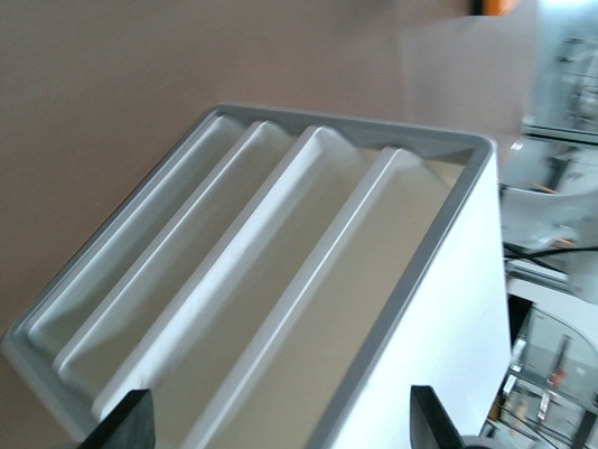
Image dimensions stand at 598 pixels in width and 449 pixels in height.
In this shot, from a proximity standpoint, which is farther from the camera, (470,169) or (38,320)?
(38,320)

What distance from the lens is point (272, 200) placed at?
1.056 ft

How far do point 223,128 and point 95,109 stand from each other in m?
0.116

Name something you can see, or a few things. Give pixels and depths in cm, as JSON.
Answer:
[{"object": "cabinet", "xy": [319, 295], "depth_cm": 27.0}]

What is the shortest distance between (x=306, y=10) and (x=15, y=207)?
0.373m

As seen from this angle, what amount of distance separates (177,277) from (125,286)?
0.040 metres

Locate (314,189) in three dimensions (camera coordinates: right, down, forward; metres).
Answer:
(0.012, -0.028, 0.352)

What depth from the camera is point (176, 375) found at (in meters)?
0.287

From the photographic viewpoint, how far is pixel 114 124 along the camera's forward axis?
37.9 centimetres

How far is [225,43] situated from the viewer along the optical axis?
0.441 m

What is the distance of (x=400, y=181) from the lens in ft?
1.003

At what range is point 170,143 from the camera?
1.391 ft

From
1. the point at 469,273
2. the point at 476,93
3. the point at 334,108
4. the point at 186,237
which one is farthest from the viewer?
the point at 476,93

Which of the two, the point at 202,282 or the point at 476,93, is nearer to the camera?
the point at 202,282

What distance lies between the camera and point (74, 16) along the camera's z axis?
0.334 metres

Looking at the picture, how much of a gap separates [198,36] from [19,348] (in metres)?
0.310

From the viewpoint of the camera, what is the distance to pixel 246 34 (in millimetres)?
459

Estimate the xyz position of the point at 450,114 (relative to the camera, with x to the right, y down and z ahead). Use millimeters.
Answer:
(322, -233, 915)
